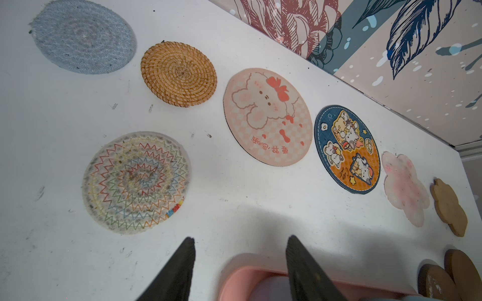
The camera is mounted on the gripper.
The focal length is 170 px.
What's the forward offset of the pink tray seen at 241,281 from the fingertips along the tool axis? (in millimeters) Around 48mm forward.
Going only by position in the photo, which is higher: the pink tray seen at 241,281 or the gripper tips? The gripper tips are higher in the photo.
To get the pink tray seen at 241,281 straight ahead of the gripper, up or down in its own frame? Go down.
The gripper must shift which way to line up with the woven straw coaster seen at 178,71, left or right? Confirmed: left.
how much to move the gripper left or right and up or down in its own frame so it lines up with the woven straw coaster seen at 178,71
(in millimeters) Go 92mm left and 68mm up.
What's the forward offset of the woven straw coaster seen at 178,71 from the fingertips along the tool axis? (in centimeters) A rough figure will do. 21cm along the approach axis.
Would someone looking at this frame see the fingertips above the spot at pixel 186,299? Yes.
